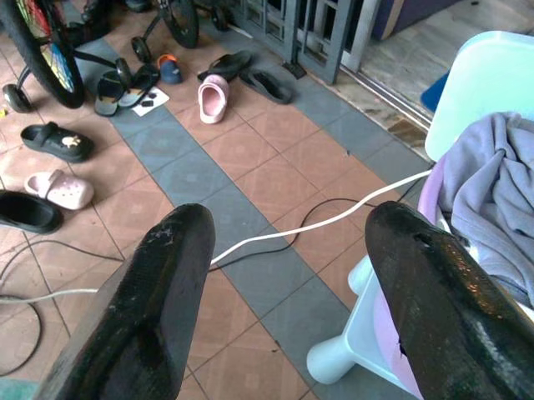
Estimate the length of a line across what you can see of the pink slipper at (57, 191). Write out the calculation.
Real size ≈ 8.8 cm
Endpoints: (53, 202), (65, 173)
Apparent size = √((65 − 53)² + (202 − 173)²) = 31 px
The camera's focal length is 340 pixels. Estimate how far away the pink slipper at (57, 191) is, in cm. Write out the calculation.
Distance from the camera = focal length × real size / apparent size = 340 × 8.8 / 31 = 96.5 cm
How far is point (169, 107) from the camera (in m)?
1.16
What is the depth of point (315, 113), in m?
1.14
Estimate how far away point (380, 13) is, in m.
1.22
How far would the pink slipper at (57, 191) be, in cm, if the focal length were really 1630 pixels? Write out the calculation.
Distance from the camera = focal length × real size / apparent size = 1630 × 8.8 / 31 = 462.7 cm
